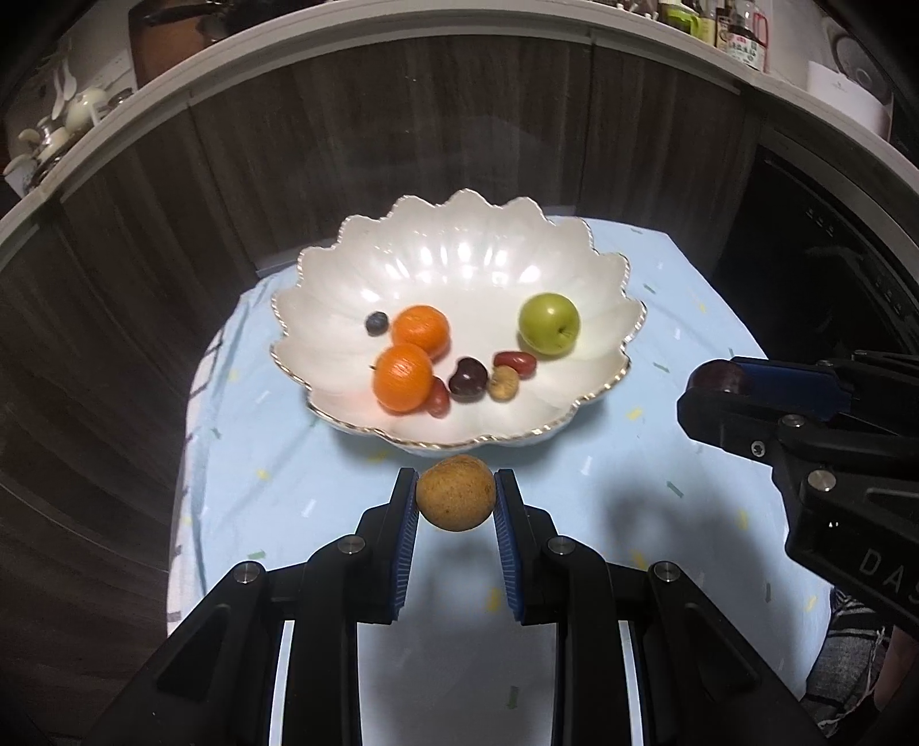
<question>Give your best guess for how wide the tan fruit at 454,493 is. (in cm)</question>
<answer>Approx. 2.5 cm</answer>
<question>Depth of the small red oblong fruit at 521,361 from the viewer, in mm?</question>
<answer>Approx. 256 mm</answer>
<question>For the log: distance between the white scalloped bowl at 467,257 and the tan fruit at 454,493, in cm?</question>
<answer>Approx. 29.1 cm</answer>
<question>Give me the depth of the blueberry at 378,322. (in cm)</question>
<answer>Approx. 29.3 cm</answer>
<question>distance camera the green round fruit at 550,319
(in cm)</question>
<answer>Approx. 24.8 cm</answer>
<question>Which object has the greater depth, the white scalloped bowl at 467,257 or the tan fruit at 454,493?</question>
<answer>The white scalloped bowl</answer>
